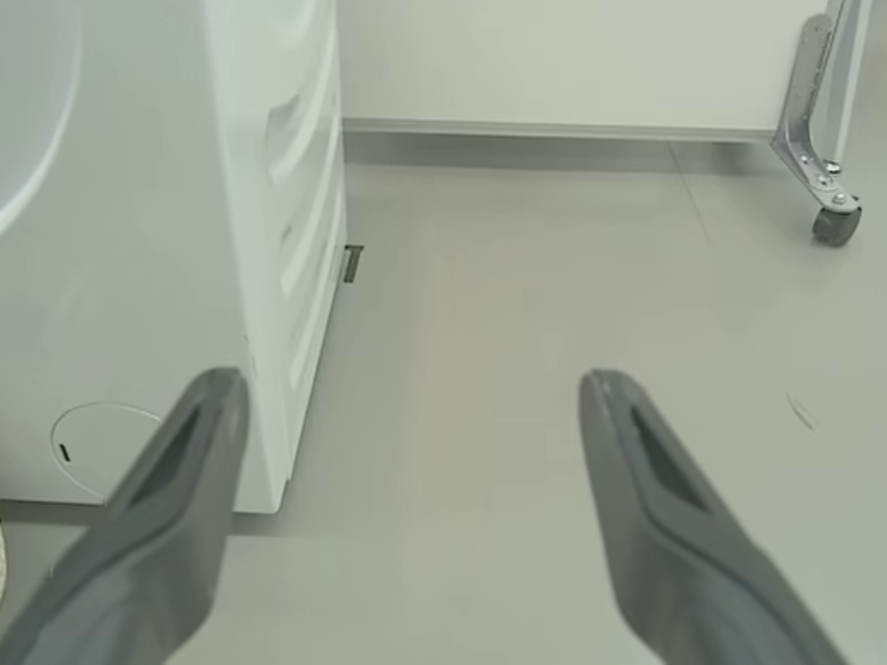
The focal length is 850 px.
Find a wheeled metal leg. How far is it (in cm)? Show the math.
Location: (813, 169)
Endpoints: (797, 49), (827, 244)
Size in pixels = sqrt((827 - 797)^2 + (244 - 49)^2) = 197 px
Real size ≈ 25.2 cm
Depth = focal length * real size / size in pixels = 850 * 25.2 / 197 = 108.7 cm
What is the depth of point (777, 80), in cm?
106.8
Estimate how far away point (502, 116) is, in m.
1.120
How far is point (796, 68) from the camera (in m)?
1.056
